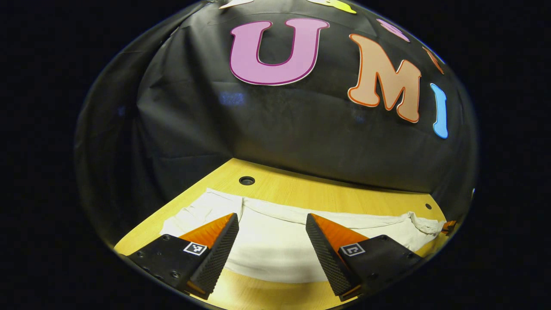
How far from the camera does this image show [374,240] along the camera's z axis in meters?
0.06

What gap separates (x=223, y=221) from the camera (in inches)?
4.36

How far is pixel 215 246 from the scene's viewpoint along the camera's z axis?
0.234 feet

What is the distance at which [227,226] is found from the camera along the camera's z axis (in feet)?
0.34

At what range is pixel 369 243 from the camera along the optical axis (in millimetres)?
60

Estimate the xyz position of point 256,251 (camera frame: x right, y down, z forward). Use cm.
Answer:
(-3.5, 20.7, 20.8)

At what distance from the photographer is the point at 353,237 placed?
79 mm

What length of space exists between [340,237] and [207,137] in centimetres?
48.8

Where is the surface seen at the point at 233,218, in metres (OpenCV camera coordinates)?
(-0.041, 0.068, 0.120)

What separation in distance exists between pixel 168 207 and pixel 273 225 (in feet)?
0.91

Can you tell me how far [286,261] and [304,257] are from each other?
37 millimetres

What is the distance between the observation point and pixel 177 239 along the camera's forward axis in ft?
0.20

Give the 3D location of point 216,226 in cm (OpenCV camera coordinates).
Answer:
(-5.1, 6.9, 9.9)

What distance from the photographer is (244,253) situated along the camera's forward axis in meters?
0.20

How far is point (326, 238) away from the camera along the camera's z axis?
0.09 metres

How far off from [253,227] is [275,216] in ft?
0.20
